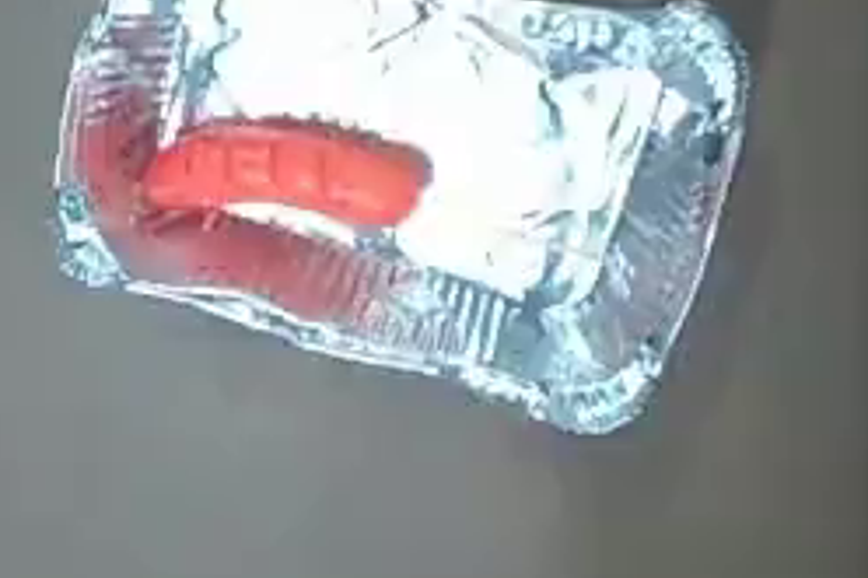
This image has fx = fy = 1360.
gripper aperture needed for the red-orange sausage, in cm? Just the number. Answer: 3.2
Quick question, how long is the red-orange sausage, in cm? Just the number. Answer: 10.2
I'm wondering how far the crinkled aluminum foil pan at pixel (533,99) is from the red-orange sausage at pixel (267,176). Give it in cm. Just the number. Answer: 10.2
